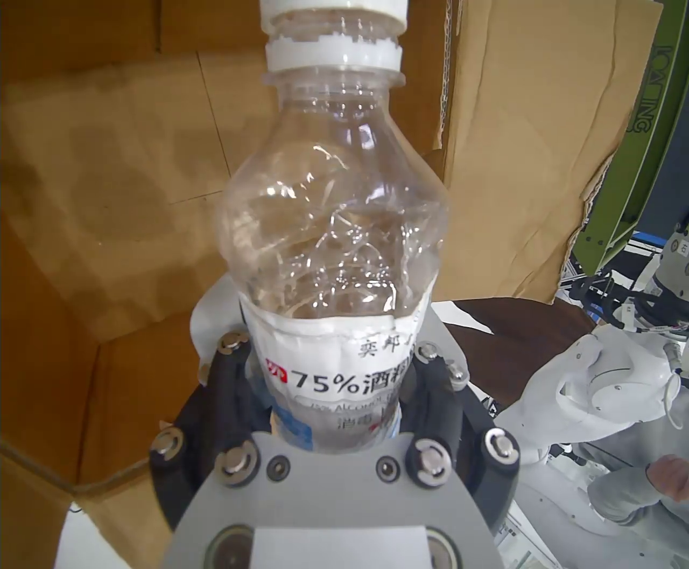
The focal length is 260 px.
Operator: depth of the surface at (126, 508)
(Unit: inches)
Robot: approx. 5.7in
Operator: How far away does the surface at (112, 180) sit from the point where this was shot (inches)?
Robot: approx. 7.9in
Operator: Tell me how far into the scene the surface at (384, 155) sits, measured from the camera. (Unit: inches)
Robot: approx. 2.8in
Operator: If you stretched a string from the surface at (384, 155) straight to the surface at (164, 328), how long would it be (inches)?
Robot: approx. 10.9in
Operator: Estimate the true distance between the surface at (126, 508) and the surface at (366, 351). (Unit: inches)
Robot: approx. 7.7in
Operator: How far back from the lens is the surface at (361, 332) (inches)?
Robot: approx. 2.8in
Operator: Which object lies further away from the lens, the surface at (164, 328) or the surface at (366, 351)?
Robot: the surface at (164, 328)
